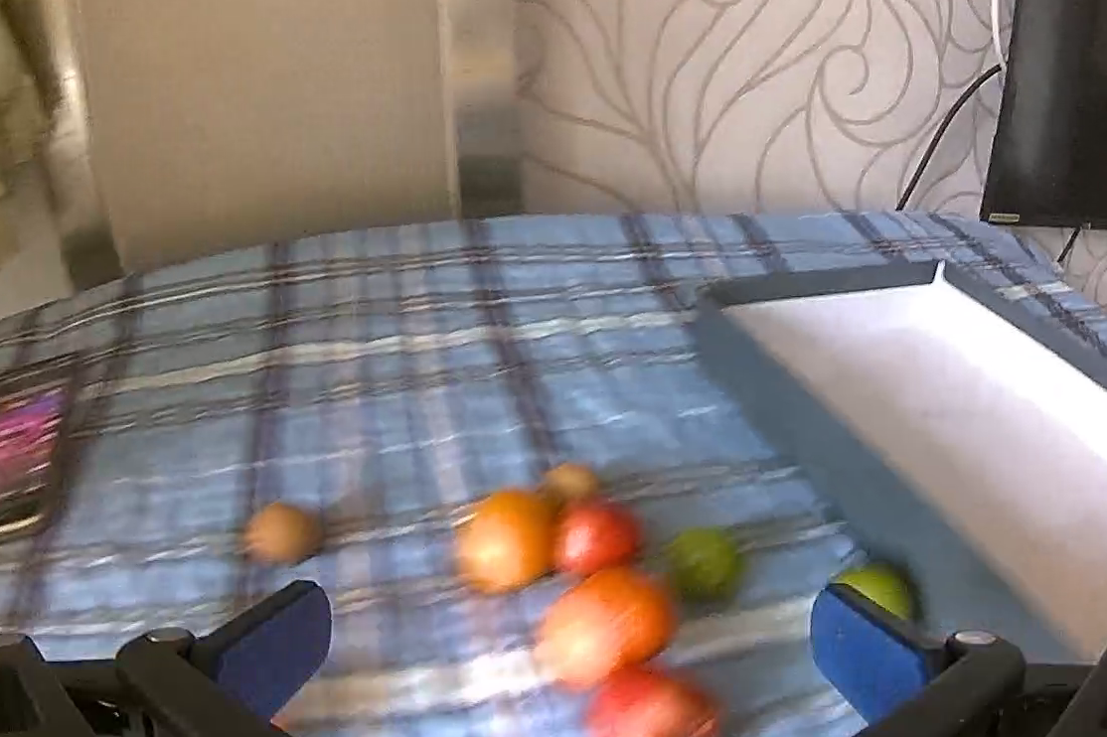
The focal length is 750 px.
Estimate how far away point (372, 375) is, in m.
0.37
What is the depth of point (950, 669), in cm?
8.4
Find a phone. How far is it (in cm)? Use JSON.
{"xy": [4, 470], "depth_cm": 28.9}
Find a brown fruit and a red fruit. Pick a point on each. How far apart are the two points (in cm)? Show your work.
Brown fruit: at (284, 531), depth ≈ 25.4 cm
Red fruit: at (597, 536), depth ≈ 24.4 cm
Difference in the image plane ≈ 11.3 cm
Depth difference = 25.4 − 24.4 = 1.0 cm
Distance = √(difference in the image plane² + depth difference²) = √(11.3² + 1.0²) = 11.3 cm
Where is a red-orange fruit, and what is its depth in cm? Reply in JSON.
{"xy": [655, 725], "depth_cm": 18.1}
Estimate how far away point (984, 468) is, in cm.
30.1
